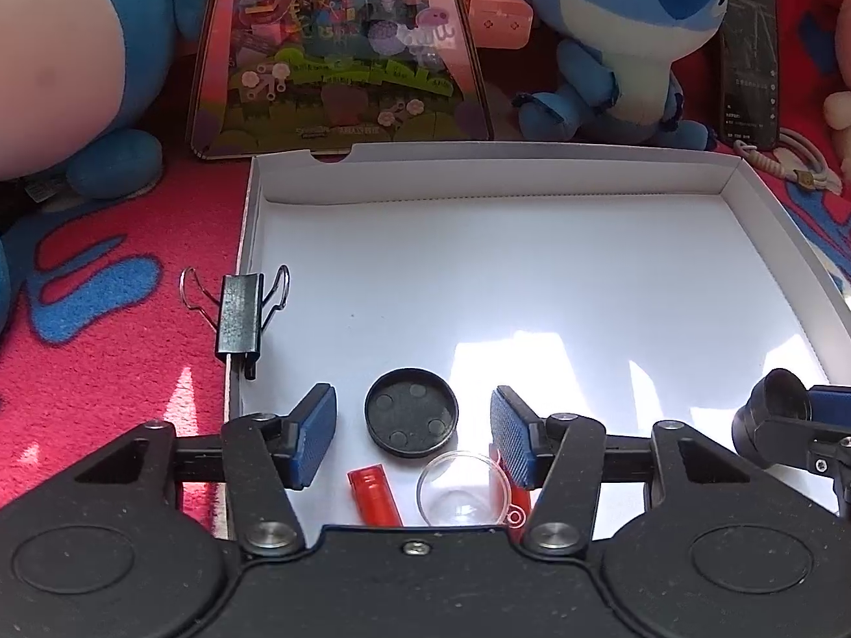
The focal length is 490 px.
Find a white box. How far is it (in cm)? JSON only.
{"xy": [549, 174], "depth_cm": 24.9}
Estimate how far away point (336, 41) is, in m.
0.237
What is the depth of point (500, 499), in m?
0.150
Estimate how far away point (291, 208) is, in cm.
23.4
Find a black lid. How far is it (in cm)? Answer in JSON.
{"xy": [411, 420], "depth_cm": 16.8}
